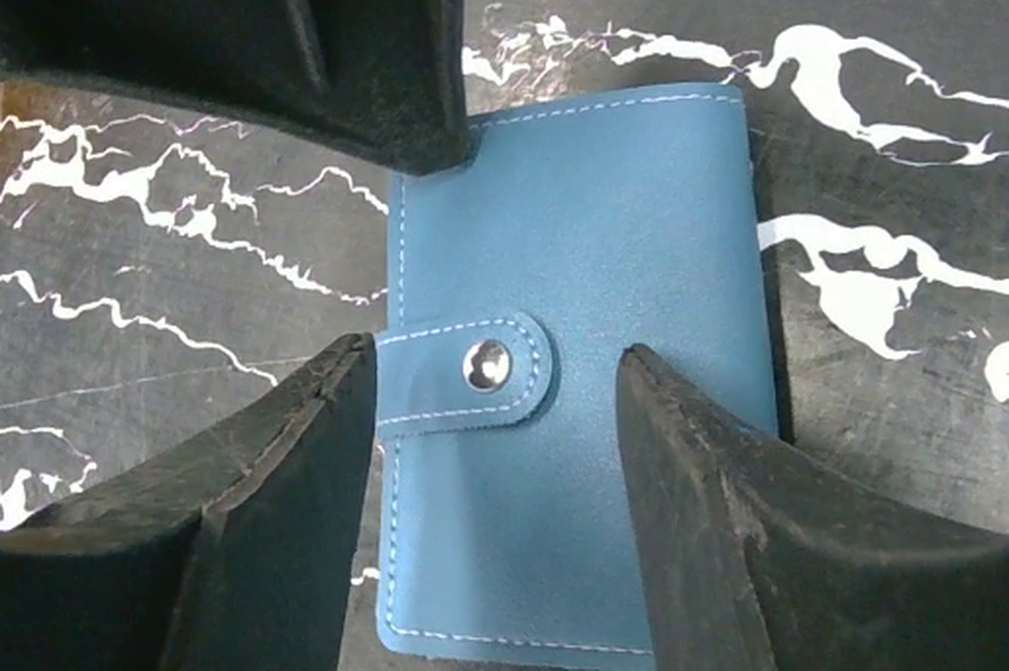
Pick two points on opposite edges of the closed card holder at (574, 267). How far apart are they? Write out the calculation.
Actual size ≈ 10.3 cm
Opposite edges: (573, 98), (578, 667)
Size in pixels = √((578 - 573)² + (667 - 98)²) = 569 px
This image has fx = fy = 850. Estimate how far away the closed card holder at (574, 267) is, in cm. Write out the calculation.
Depth = focal length × actual size / size in pixels = 850 × 10.3 / 569 = 15.4 cm
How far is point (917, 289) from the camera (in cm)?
15.6
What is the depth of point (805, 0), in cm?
17.6
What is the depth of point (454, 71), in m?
0.144
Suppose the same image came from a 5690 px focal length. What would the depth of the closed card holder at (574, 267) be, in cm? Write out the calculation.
Depth = focal length × actual size / size in pixels = 5690 × 10.3 / 569 = 103.0 cm
